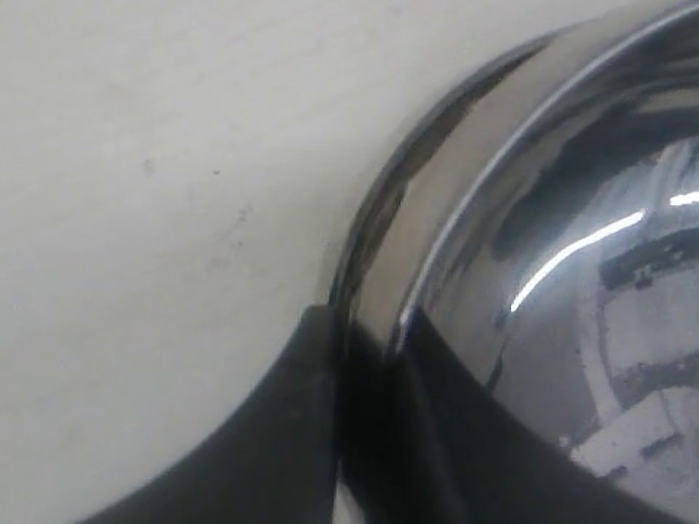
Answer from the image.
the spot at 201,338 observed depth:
193 millimetres
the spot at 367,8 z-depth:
194 millimetres
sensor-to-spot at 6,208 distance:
182 millimetres
